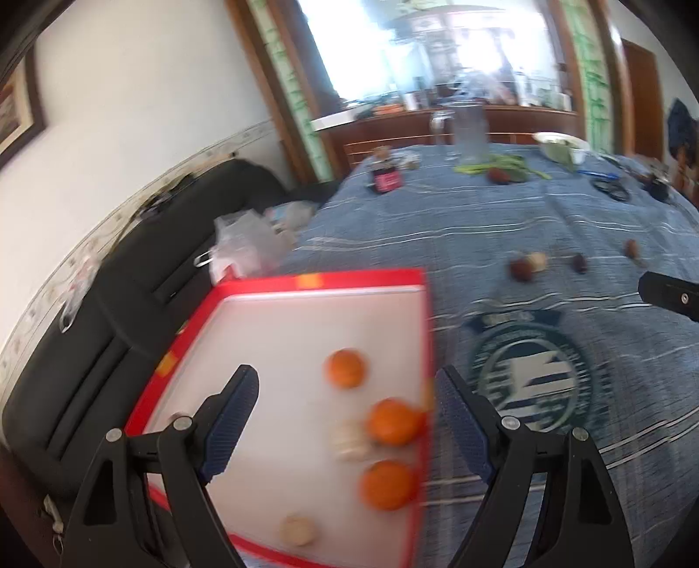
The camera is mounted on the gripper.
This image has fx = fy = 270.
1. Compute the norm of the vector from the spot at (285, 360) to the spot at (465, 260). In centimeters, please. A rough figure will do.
22 centimetres.
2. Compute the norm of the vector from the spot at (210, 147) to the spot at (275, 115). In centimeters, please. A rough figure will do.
39 centimetres.
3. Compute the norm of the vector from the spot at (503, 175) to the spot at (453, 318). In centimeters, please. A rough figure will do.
34 centimetres.
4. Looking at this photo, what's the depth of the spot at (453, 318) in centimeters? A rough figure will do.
23 centimetres.
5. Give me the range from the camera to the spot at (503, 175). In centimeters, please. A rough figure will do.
39 centimetres.
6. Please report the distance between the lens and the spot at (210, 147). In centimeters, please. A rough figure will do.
115 centimetres.
